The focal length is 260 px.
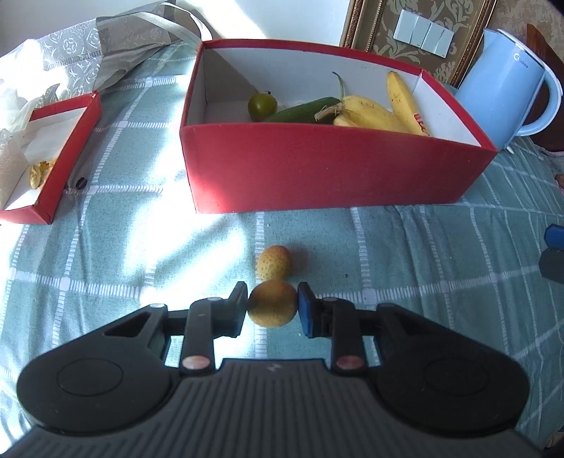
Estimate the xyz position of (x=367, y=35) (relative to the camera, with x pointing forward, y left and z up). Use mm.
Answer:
(483, -229, 455)

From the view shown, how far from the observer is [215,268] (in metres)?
0.204

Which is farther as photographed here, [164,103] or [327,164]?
[164,103]

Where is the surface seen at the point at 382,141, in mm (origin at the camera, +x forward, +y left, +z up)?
(175, -80, 60)

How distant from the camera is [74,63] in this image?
260mm

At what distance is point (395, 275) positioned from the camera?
8.49 inches

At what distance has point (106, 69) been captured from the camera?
1.040 ft

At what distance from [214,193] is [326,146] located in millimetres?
95

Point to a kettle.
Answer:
[504, 91]

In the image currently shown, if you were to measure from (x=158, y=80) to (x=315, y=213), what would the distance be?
0.324 meters

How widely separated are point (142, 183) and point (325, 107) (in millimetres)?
217

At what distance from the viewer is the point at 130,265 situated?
194mm

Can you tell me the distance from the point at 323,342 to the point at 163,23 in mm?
502

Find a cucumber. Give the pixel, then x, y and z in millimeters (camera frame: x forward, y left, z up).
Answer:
(303, 110), at (270, -33, 125)

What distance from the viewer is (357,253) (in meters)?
0.224

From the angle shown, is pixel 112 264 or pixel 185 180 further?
pixel 185 180

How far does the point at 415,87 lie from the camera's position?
12.28 inches

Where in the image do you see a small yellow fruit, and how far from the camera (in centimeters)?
(272,303), 13.4 centimeters

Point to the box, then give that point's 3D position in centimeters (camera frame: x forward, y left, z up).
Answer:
(317, 169), at (19.7, -3.4, 4.2)

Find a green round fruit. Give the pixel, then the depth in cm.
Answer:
[262, 105], 28.0 cm

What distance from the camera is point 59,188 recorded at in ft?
0.701

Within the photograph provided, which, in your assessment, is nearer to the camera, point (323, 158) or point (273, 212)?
point (323, 158)
